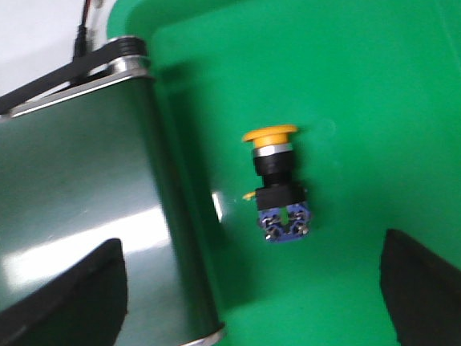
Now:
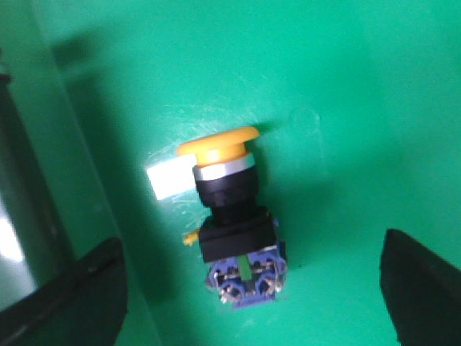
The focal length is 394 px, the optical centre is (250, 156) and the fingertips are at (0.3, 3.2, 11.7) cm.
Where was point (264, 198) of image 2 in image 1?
[297, 177]
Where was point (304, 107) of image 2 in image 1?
[325, 118]
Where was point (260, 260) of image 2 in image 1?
[294, 211]
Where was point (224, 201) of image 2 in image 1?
[273, 169]
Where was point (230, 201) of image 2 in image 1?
[276, 170]
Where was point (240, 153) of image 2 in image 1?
[284, 141]
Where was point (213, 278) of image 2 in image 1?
[263, 222]
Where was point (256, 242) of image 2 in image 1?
[293, 197]
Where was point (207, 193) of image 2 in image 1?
[262, 164]
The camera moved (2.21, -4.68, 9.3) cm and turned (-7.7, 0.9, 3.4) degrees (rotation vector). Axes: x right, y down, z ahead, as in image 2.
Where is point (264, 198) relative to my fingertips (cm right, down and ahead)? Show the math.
Same point in image 1: (297, 177)
Lens distortion: small
Corrected for the turn = (297, 177) rotated by (7.7, -0.9, -3.4) degrees = (290, 121)
Parallax in y = 121 - 198 = -77 px
Pixels from centre = 121 - 156 = -35 px
Depth = (focal length * move down - pixels from centre * move ahead) / parallax = (394 * (-4.68) - (-35) * 9.3) / (-77) = (-1843.92 - (-325.5)) / (-77) = -1518.42 / (-77) = 19.7 cm
Right of the camera = (x - centre x) * depth / focal length = (264 - 250) * 19.7 / 394 = 0.7 cm
Down from the camera = (y - centre y) * depth / focal length = (198 - 156) * 19.7 / 394 = 2.1 cm
Offset = (right, down, depth) - fingertips = (0.7, 2.1, 19.7) - (0.3, 3.2, 11.7) = (0.4, -1.1, 8.0) cm
Between the fingers? no
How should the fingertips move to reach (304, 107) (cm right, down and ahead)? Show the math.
Same point in image 1: (325, 118)
Lens distortion: small
Corrected for the turn = (325, 118) rotated by (7.7, -0.9, -3.4) degrees = (316, 59)
Parallax in y = 59 - 107 = -48 px
Pixels from centre = 59 - 156 = -97 px
Depth = (focal length * move down - pixels from centre * move ahead) / parallax = (394 * (-4.68) - (-97) * 9.3) / (-48) = (-1843.92 - (-902.1)) / (-48) = -941.82 / (-48) = 19.6 cm
Right of the camera = (x - centre x) * depth / focal length = (304 - 250) * 19.6 / 394 = 2.7 cm
Down from the camera = (y - centre y) * depth / focal length = (107 - 156) * 19.6 / 394 = -2.4 cm
Offset = (right, down, depth) - fingertips = (2.7, -2.4, 19.6) - (0.3, 3.2, 11.7) = (2.4, -5.6, 7.9) cm
Between the fingers? no
